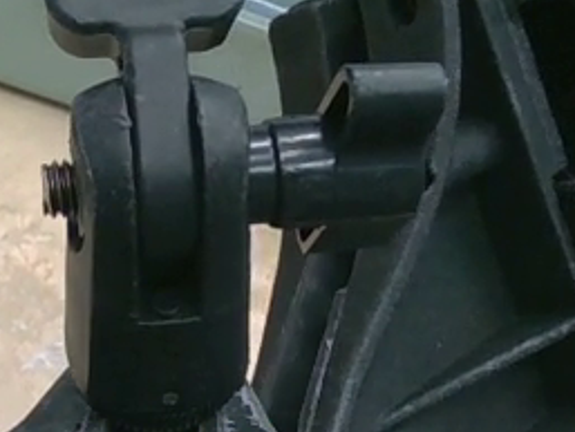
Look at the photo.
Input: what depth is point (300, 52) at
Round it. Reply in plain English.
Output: 21 cm from the camera.
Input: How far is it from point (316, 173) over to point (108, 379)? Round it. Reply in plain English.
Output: It's about 3 cm.
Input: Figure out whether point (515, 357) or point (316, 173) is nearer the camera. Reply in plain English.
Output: It's point (316, 173).
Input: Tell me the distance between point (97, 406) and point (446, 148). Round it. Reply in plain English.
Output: approx 10 cm
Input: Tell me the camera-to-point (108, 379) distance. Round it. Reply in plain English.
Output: I'd say 10 cm.
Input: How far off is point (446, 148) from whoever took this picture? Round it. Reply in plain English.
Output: Point (446, 148) sits about 18 cm away.
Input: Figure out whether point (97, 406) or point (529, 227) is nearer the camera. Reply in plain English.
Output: Point (97, 406) is closer to the camera.
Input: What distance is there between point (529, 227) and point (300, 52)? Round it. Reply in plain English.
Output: About 6 cm, straight-line.
